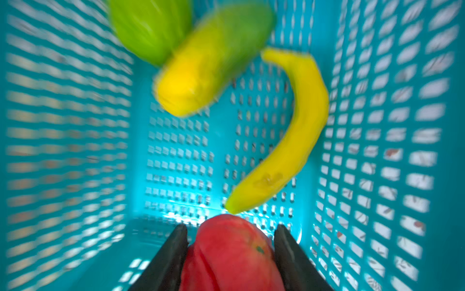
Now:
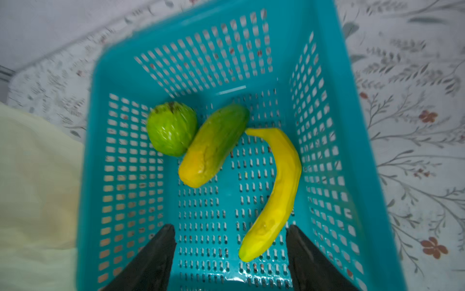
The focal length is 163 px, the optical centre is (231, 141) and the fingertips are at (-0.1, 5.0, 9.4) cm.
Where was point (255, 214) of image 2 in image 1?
[250, 163]
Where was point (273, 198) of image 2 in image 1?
[284, 147]
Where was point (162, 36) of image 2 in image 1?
out of view
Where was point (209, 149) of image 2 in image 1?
[209, 60]
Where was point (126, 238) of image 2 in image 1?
[66, 167]
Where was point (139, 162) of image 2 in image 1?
[91, 59]
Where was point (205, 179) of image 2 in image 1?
[195, 107]
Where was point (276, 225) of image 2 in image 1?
[283, 181]
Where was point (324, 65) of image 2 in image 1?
out of view
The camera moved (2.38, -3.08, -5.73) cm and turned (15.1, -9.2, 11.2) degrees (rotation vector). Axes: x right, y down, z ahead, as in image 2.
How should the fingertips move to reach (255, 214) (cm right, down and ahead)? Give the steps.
Match in image 1: (250, 163)
Lens distortion: small
Without the rotation = (250, 163) rotated by (-15.1, 9.2, -11.2) degrees = (289, 203)
Disparity in x = 289 - 255 = 34 px
Pixels from centre = 289 - 231 = 58 px
Depth = (focal length * move right - pixels from centre * move ahead) / disparity = (163 * 2.38 - 58 * (-5.73)) / 34 = (387.94 - (-332.34)) / 34 = 720.28 / 34 = 21.2 cm
Right of the camera: about 3.2 cm
Down from the camera: about 8.8 cm
Offset = (right, down, depth) - fingertips = (3.2, 8.8, 21.2) - (-0.1, 5.0, 9.4) = (3.3, 3.8, 11.8) cm
Between the fingers? no
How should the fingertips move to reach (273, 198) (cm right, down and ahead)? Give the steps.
Match in image 1: (284, 147)
Lens distortion: small
Without the rotation = (284, 147) rotated by (-15.1, 9.2, -11.2) degrees = (322, 179)
Disparity in x = 322 - 273 = 49 px
Pixels from centre = 322 - 231 = 91 px
Depth = (focal length * move right - pixels from centre * move ahead) / disparity = (163 * 2.38 - 91 * (-5.73)) / 49 = (387.94 - (-521.43)) / 49 = 909.37 / 49 = 18.6 cm
Right of the camera: about 4.8 cm
Down from the camera: about 6.0 cm
Offset = (right, down, depth) - fingertips = (4.8, 6.0, 18.6) - (-0.1, 5.0, 9.4) = (4.9, 1.0, 9.2) cm
Between the fingers? no
